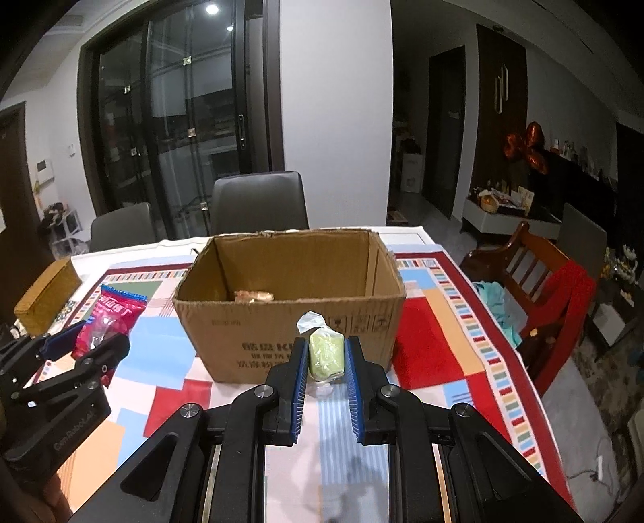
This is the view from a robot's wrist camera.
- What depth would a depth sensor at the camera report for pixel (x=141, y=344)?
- approximately 34.8 cm
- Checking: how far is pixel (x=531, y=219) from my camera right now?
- approximately 181.9 cm
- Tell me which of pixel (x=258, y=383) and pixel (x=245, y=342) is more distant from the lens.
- pixel (x=258, y=383)
